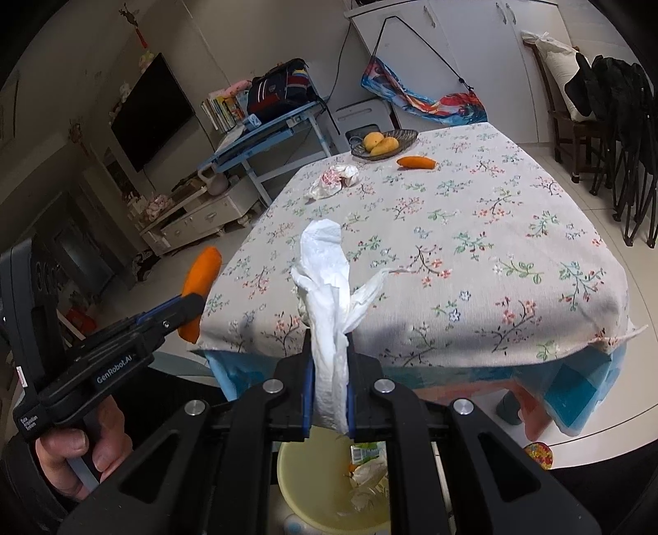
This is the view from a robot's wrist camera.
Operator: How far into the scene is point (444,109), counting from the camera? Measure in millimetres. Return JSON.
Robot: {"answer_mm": 937}
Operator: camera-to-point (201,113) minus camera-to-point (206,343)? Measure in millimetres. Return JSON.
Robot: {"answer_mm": 1199}
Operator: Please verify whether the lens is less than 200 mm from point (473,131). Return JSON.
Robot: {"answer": false}
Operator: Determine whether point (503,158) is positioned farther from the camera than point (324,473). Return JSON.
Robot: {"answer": false}
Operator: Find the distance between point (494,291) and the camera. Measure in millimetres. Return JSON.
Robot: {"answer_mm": 161}
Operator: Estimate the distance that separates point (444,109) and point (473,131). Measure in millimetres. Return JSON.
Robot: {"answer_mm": 789}
